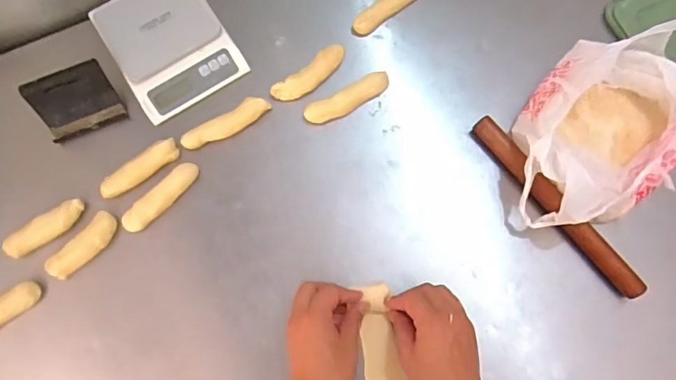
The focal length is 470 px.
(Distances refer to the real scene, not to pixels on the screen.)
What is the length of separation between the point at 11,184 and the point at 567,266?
724 mm

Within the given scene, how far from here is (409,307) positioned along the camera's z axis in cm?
50.7

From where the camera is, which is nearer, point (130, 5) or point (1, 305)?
point (1, 305)

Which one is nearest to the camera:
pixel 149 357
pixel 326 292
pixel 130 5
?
pixel 326 292

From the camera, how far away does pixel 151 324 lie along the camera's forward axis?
1.867ft

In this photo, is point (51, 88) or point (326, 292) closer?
point (326, 292)

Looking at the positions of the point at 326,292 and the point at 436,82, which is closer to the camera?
the point at 326,292

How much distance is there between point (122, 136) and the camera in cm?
62.7

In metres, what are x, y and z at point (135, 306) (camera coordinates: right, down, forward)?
(-0.251, 0.144, 0.576)

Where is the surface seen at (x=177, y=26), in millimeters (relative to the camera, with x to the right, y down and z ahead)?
(-214, -218, 621)

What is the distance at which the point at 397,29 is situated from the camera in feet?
2.154

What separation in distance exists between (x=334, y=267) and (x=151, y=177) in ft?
0.858

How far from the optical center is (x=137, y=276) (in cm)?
58.3

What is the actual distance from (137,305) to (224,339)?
116mm

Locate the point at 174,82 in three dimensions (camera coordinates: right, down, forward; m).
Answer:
(-0.217, -0.144, 0.620)

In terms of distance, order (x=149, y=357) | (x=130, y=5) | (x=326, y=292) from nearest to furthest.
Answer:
(x=326, y=292)
(x=149, y=357)
(x=130, y=5)

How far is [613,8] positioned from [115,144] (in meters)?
0.707

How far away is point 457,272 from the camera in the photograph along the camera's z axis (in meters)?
0.574

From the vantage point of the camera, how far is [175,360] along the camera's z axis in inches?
22.02

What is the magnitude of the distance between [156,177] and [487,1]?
0.517m

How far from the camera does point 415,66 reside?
0.646 m

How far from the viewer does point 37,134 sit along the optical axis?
621mm

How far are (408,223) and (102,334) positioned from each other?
0.400 metres
